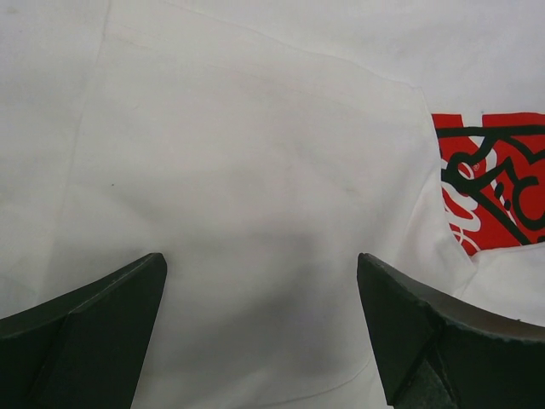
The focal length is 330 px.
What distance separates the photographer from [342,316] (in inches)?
7.02

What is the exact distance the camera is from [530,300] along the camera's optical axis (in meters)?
0.223

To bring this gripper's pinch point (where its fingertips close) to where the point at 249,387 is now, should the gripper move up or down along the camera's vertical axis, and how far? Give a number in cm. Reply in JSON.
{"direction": "down", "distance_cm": 6.2}

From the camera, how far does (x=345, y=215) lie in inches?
7.29

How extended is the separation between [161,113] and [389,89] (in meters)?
0.136

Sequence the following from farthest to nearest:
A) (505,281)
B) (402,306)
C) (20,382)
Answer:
(505,281) > (402,306) > (20,382)

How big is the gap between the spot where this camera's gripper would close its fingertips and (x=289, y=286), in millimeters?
31

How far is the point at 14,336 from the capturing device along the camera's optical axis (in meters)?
0.065

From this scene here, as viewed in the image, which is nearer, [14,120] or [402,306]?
[402,306]

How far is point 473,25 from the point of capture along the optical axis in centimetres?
23.5

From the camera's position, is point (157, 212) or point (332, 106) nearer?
point (157, 212)

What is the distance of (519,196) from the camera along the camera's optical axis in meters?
0.233

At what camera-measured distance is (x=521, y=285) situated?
22.2 cm

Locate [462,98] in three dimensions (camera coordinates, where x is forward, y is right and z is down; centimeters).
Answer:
(22.5, 12.6, -7.4)

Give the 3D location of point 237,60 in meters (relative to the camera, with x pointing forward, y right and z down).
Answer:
(0.173, -0.021, -0.077)

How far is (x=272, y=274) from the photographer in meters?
0.168

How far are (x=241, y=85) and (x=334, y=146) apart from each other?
60 mm

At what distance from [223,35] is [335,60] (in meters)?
0.066

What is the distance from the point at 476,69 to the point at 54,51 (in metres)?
0.256

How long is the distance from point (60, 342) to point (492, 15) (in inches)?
12.57

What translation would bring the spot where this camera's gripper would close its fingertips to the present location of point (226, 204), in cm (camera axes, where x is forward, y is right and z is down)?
(1.6, -1.7, -2.6)

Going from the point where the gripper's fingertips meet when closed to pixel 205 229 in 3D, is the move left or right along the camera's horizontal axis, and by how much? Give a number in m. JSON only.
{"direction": "left", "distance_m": 0.026}

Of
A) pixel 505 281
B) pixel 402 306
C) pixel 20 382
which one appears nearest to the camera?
pixel 20 382

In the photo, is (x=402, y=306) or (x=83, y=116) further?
(x=83, y=116)

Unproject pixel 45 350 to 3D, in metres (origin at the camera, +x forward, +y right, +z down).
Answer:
(0.072, -0.051, 0.031)

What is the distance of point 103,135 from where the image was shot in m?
0.148

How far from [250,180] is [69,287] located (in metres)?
0.093
